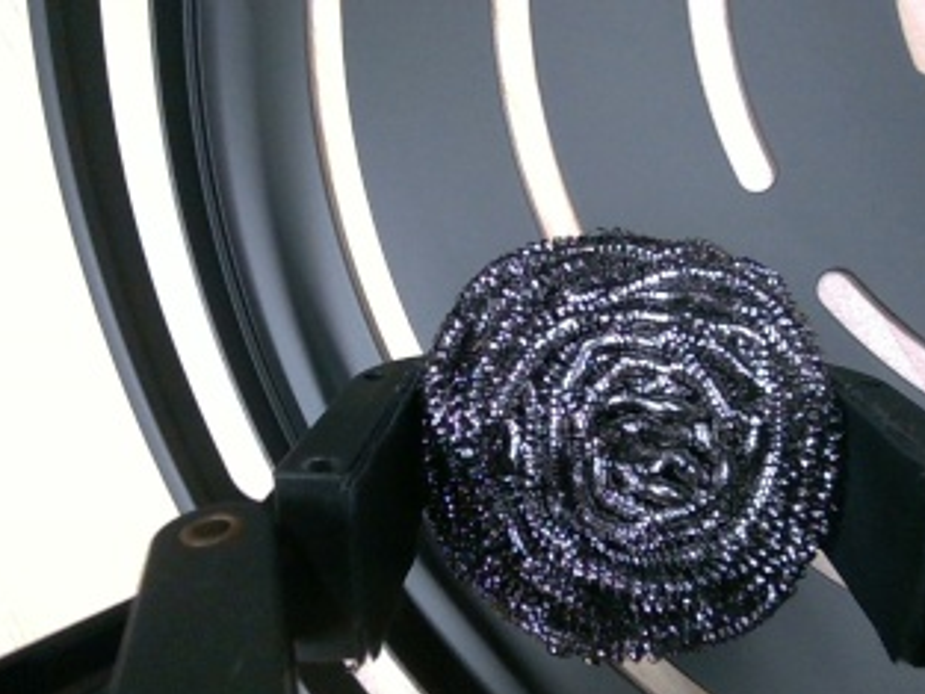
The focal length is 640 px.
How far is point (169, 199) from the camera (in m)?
0.14
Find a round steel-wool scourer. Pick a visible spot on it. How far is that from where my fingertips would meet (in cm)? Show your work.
Where the fingertips would meet: pixel (599, 391), depth ≈ 11.2 cm
Round steel-wool scourer: pixel (633, 426), depth ≈ 7.9 cm
Ahead = object depth − fingertip depth = 7.9 − 11.2 = -3.3 cm
Right of the fingertips ≈ 0.2 cm
Down from the fingertips ≈ 0.2 cm
Total distance = √(ahead² + right² + down²) = √((-3.3)² + 0.2² + 0.2²) = 3.3 cm
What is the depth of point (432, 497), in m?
0.09
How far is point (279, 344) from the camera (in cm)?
13.6
